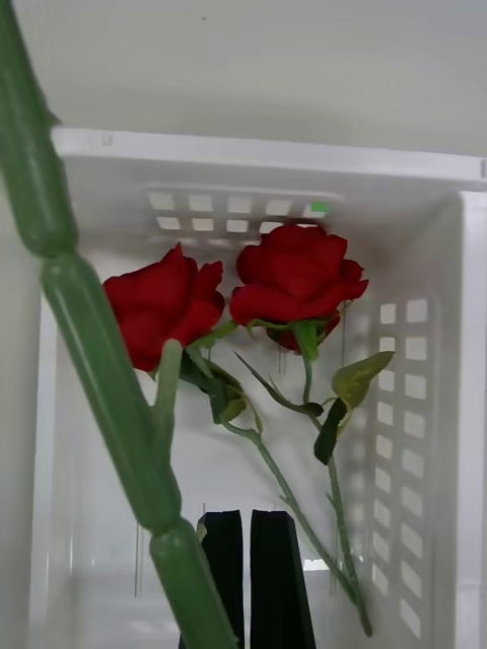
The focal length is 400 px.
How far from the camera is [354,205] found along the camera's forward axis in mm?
241

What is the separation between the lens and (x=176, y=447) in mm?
310

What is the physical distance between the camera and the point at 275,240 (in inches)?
10.37

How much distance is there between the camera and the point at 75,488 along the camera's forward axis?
0.306 m

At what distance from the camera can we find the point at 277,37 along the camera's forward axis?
0.330 m

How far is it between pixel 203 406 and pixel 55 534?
13.9cm

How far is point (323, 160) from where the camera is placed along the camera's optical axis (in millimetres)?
206

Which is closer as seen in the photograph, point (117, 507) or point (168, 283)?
point (168, 283)

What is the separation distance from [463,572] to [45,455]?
0.269 metres

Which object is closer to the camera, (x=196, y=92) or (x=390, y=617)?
(x=390, y=617)

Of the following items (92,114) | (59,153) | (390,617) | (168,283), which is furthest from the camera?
(92,114)

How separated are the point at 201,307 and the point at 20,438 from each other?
19.2 centimetres

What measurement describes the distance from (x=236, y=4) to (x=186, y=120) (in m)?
0.108

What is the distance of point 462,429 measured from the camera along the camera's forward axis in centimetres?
22.1

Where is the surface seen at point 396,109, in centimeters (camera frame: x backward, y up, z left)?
(-33.4, 18.4, -13.3)

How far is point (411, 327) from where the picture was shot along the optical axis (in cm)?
26.8

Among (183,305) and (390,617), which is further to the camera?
(390,617)

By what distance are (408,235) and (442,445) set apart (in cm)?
13.7

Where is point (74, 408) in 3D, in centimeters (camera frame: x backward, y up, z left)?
(-30.5, -6.3, 12.6)

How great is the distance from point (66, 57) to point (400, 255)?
308 millimetres

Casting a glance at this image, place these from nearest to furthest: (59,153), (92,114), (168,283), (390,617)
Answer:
(59,153), (168,283), (390,617), (92,114)

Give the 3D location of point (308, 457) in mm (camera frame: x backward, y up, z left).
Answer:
(-315, -105, -56)

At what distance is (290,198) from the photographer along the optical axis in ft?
0.781
